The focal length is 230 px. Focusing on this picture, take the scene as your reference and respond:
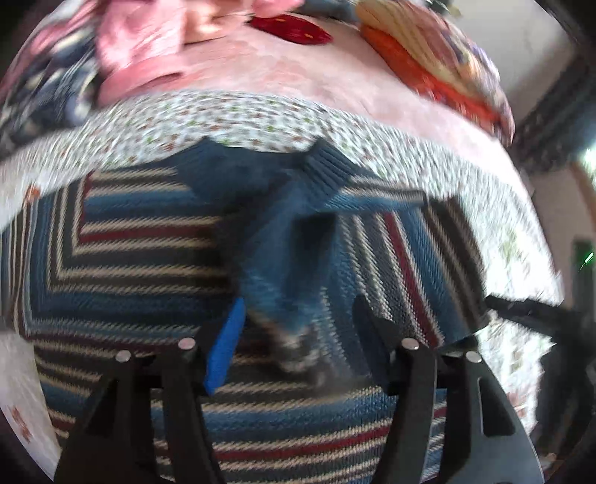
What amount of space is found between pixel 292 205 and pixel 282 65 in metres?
0.359

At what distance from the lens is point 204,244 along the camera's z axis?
0.591 feet

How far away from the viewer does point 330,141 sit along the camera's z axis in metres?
0.271

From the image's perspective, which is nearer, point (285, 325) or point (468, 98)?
point (285, 325)

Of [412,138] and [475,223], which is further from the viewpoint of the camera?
[412,138]

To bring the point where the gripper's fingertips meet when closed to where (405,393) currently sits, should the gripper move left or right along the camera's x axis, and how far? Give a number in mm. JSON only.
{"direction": "right", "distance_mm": 32}

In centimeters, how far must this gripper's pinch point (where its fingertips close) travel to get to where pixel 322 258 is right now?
5.0

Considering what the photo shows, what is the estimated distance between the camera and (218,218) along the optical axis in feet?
0.621

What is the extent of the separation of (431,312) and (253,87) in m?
0.386

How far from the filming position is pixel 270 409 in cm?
14.0

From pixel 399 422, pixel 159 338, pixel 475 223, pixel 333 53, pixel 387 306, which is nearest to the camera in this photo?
pixel 399 422

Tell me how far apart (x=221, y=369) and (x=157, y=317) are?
0.112 m

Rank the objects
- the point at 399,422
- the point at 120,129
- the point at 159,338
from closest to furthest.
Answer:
the point at 399,422, the point at 159,338, the point at 120,129

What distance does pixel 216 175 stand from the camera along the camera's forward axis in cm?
20.0

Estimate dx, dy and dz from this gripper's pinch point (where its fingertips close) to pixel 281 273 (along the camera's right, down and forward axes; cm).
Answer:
(-1.2, -1.5, 2.5)

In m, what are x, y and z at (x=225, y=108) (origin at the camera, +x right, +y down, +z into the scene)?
(-0.097, -0.179, 0.251)

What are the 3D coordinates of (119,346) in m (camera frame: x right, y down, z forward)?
(-0.147, 0.083, 0.130)

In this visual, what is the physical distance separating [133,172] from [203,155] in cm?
7.8

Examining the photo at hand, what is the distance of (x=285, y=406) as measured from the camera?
0.144 m

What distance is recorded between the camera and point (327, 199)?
0.221 m

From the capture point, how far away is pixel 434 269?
210 mm

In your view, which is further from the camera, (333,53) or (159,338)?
(333,53)

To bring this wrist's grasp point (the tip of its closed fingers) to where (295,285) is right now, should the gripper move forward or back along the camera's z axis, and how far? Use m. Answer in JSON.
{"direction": "forward", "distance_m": 0.026}

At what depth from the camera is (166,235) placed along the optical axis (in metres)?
0.174

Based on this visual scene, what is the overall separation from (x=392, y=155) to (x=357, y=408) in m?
0.323

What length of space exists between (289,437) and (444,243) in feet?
0.805

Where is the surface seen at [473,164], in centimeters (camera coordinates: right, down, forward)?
(38.7, -17.8, 37.5)
